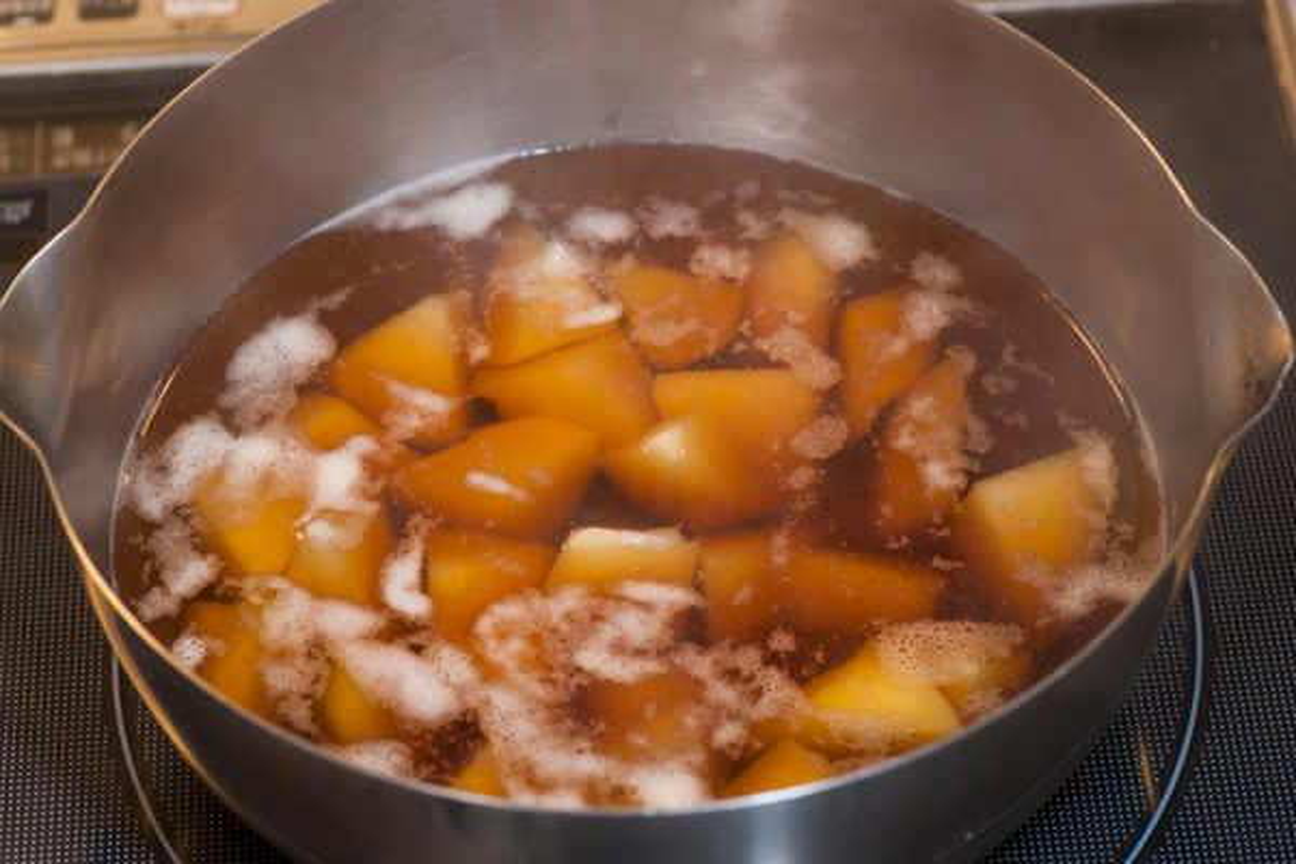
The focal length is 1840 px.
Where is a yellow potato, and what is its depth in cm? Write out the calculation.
Position in the image: (867, 711)
Opposite edges: (754, 731), (953, 709)
Apparent span = √((953 − 754)² + (731 − 709)²) = 200 px
True span ≈ 3.7 cm
Depth = focal length × true span ÷ apparent span = 1840 × 3.7 ÷ 200 = 34.0 cm
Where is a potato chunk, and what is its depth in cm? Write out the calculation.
Position in the image: (508, 478)
Opposite edges: (407, 493), (592, 463)
Apparent span = √((592 − 407)² + (493 − 463)²) = 187 px
True span ≈ 3.9 cm
Depth = focal length × true span ÷ apparent span = 1840 × 3.9 ÷ 187 = 38.4 cm
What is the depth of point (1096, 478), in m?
0.38
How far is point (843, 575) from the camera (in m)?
0.36
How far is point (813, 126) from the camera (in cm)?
44.0
